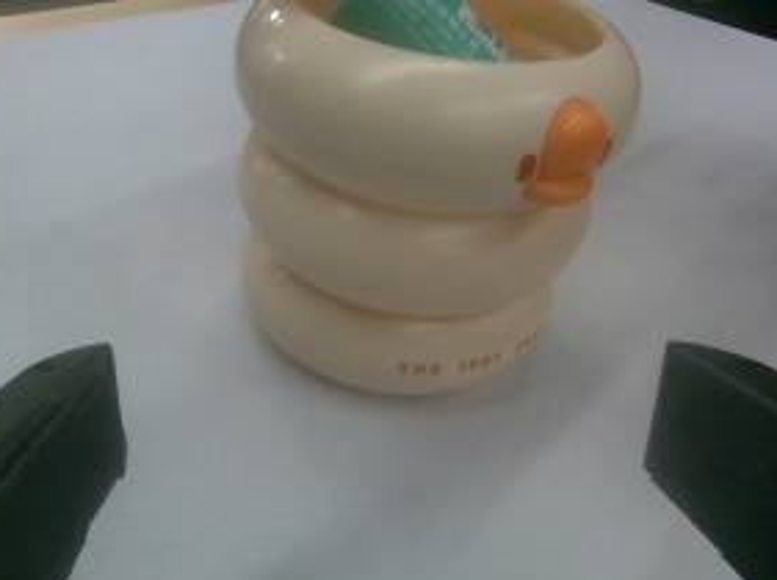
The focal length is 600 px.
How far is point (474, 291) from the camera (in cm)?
14.7
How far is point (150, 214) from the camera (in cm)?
24.4
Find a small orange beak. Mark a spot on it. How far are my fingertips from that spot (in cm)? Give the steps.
Where the fingertips would meet: pixel (378, 371), depth ~ 11.4 cm
Small orange beak: pixel (576, 145), depth ~ 12.0 cm
Ahead = object depth - fingertip depth = 12.0 - 11.4 = 0.6 cm
Right of the fingertips ~ 4.0 cm
Down from the fingertips ~ -4.5 cm
Total distance = sqrt(ahead**2 + right**2 + down**2) = sqrt(0.6**2 + 4.0**2 + (-4.5)**2) = 6.1 cm
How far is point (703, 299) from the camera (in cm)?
23.2
